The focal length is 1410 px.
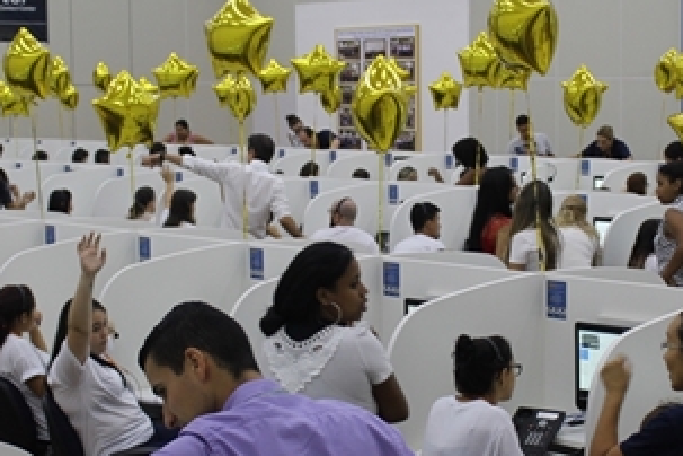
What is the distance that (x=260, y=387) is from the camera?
7.31 ft

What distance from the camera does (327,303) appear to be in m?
3.78

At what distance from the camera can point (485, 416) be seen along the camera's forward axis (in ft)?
12.3

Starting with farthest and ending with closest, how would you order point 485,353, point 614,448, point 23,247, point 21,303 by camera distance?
point 23,247 → point 21,303 → point 485,353 → point 614,448

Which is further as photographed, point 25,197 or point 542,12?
point 25,197

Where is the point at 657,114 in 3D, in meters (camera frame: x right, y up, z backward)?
(3.46, 1.25, -15.36)

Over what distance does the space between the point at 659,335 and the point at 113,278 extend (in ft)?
8.16

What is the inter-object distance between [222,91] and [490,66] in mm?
2202

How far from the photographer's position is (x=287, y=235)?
8007mm

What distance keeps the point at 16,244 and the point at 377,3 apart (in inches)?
461

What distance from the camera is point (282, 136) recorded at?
19693mm

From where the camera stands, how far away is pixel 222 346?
2.25 meters

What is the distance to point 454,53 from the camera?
17294 mm

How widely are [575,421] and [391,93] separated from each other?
2.50 meters

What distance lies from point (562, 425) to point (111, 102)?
4.45 m

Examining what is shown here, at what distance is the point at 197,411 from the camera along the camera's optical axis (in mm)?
2261

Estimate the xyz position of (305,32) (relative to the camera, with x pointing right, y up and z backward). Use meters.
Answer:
(-0.48, 2.63, -19.18)

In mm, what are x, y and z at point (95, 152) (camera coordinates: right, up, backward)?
(-2519, 773, -14687)

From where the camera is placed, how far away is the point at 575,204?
21.8ft

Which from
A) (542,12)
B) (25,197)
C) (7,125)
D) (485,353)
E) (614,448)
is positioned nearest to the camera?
(614,448)

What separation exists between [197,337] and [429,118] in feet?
51.1

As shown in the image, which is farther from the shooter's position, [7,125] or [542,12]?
[7,125]

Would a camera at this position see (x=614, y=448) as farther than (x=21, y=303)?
No
